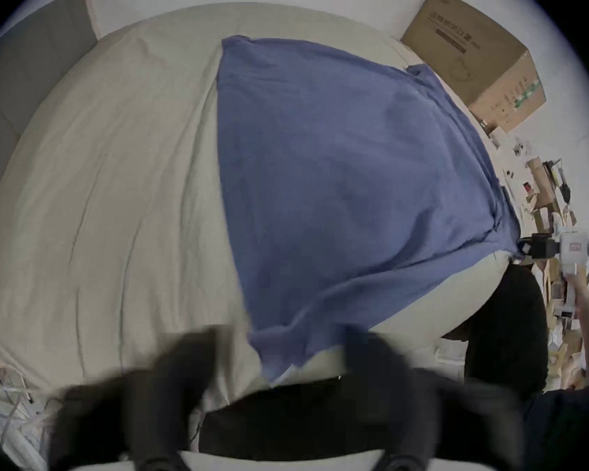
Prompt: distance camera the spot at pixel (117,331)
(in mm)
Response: ~94mm

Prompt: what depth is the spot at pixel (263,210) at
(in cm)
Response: ~14.5cm

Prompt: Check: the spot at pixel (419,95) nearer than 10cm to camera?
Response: nope

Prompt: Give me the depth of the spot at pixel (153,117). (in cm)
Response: ~14.9cm

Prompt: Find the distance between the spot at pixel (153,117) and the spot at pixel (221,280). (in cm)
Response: ~18.7cm

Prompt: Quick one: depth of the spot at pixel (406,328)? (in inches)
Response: ~5.9in

